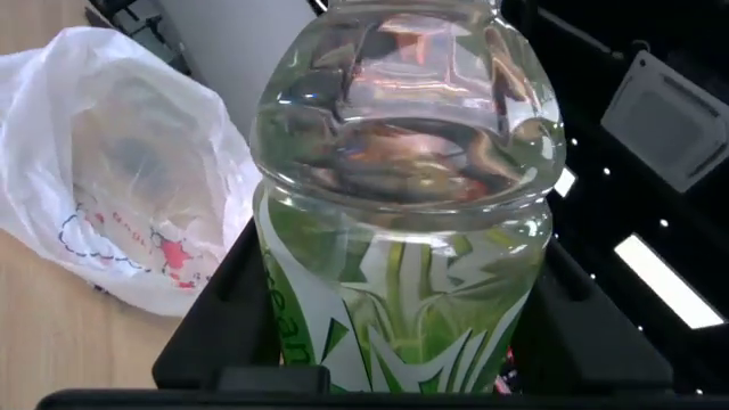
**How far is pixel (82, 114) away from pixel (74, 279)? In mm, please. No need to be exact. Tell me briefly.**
Close to 211 mm.

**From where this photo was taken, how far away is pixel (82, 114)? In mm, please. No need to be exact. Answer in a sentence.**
Its depth is about 413 mm.

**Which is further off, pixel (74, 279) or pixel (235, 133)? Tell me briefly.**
Pixel (235, 133), I'd say.

